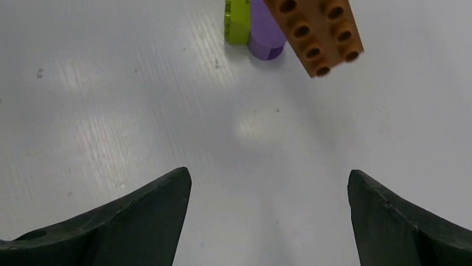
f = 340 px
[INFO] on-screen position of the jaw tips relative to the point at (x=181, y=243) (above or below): above
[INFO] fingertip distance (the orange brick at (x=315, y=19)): 7 cm
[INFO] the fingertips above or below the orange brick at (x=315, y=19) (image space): below
